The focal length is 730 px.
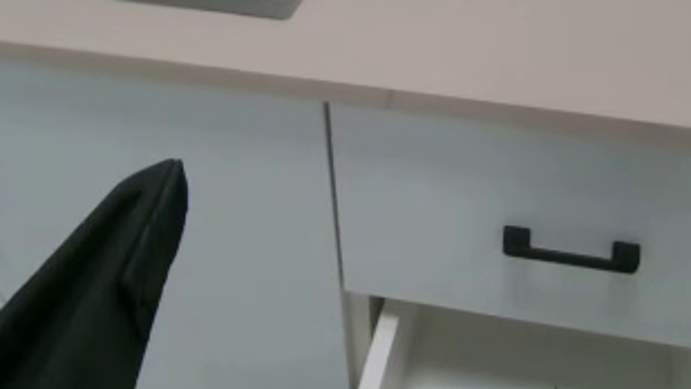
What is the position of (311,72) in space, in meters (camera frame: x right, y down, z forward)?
(-0.021, -0.080, 0.498)

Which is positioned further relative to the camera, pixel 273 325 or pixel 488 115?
pixel 273 325

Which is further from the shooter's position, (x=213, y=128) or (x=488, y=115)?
(x=213, y=128)

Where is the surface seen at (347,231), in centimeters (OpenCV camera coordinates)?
(0.3, 3.1, 60.2)

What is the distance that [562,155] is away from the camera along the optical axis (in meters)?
0.493

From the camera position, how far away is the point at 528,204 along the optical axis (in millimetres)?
533

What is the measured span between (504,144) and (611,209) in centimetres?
9.6

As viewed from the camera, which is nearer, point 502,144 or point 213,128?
point 502,144

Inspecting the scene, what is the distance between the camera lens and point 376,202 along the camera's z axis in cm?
57.2

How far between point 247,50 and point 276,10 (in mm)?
55

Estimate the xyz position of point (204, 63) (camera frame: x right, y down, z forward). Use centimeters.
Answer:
(-9.3, -8.7, 51.3)

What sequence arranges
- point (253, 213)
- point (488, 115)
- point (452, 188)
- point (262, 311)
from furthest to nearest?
point (262, 311) → point (253, 213) → point (452, 188) → point (488, 115)

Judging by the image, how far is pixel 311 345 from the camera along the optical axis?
0.719m

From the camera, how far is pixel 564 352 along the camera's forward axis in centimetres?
78.9

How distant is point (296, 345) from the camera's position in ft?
2.382

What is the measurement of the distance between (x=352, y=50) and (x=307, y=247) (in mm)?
184

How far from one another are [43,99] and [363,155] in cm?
25.0

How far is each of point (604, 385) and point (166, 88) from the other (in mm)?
536

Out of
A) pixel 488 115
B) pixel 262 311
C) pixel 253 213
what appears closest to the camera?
pixel 488 115

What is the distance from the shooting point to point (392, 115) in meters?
0.506

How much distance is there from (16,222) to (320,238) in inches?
11.70

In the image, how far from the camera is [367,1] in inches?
22.48

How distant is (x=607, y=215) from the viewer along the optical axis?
0.522 m
